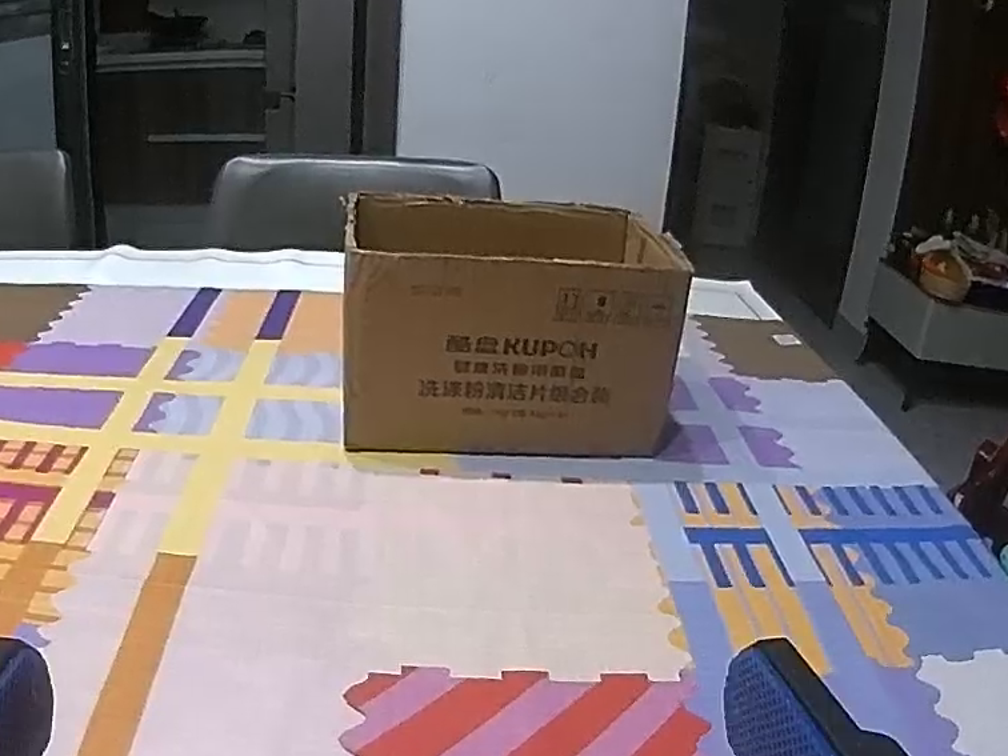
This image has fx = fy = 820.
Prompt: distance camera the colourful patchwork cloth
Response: Around 464 mm.

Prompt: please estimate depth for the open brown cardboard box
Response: Around 539 mm.

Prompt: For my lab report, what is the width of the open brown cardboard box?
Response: Around 232 mm.

